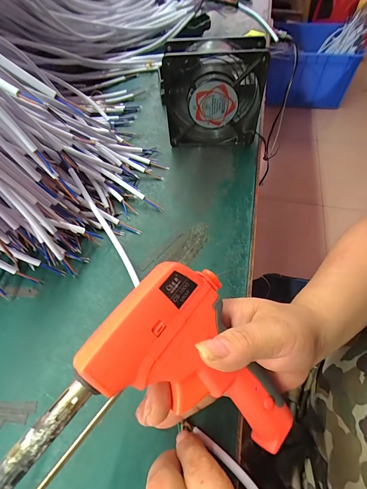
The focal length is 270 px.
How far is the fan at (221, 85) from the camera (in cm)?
34.4
